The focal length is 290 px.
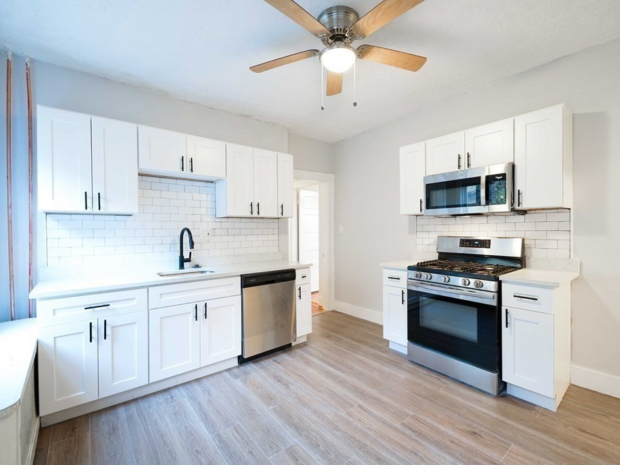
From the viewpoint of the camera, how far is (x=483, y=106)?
2.93 metres

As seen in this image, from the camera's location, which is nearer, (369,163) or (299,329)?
(299,329)

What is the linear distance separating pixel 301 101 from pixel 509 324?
112 inches

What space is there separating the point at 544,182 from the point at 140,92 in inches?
147

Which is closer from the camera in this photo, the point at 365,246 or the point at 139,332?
the point at 139,332

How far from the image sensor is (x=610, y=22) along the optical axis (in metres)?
1.98

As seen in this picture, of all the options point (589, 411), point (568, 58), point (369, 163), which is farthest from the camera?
point (369, 163)

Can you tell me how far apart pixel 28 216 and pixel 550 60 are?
4559mm

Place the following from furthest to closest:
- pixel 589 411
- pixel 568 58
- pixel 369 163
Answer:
pixel 369 163, pixel 568 58, pixel 589 411

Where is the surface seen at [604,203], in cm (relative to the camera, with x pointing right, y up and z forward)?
(233, 23, 224)

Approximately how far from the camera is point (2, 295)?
225cm

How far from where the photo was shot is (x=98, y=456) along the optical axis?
171 centimetres

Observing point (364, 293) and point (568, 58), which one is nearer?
point (568, 58)

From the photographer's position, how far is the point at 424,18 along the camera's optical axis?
1.91 m

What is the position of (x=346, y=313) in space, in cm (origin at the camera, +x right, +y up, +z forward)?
(57, -126, 446)

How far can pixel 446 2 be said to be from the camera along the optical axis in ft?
5.85

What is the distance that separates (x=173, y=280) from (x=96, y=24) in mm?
1905

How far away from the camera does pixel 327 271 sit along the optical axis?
185 inches

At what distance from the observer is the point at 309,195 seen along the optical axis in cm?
575

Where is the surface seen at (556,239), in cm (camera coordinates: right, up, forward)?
(213, -6, 246)

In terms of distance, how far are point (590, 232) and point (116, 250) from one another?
13.5ft

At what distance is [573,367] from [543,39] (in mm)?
2644

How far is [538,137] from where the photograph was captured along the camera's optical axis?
2300mm
